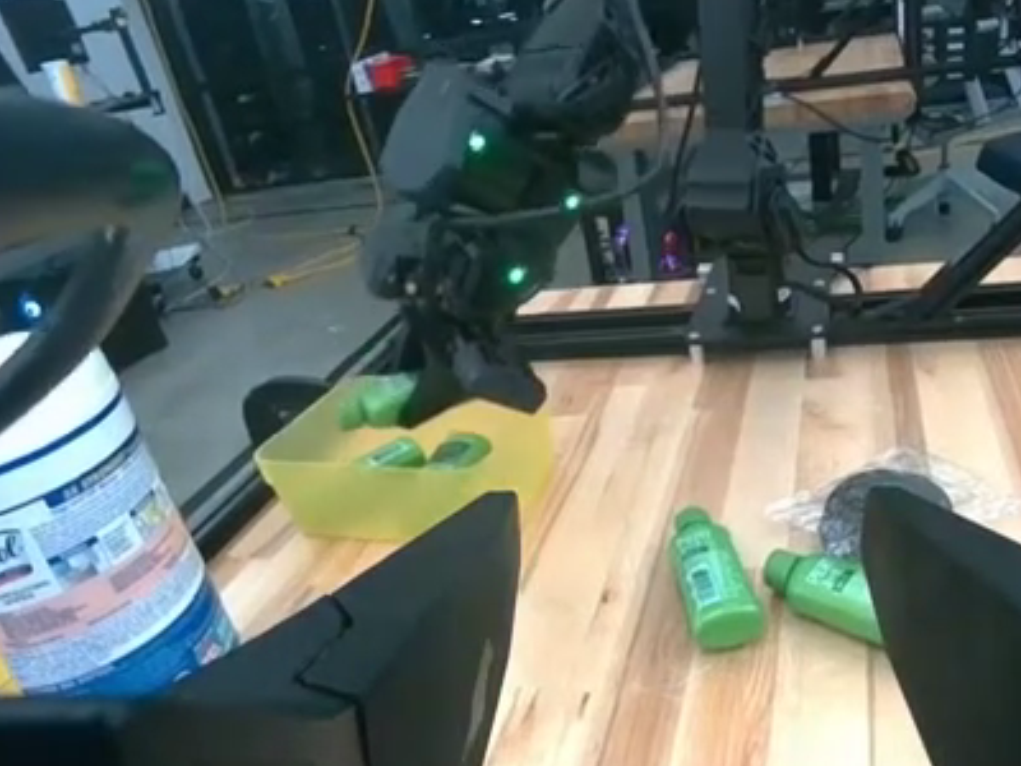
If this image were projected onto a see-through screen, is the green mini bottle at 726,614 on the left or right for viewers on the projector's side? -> Right.
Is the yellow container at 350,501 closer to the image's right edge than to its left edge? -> No.
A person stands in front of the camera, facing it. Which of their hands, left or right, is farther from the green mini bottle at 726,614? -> Right.
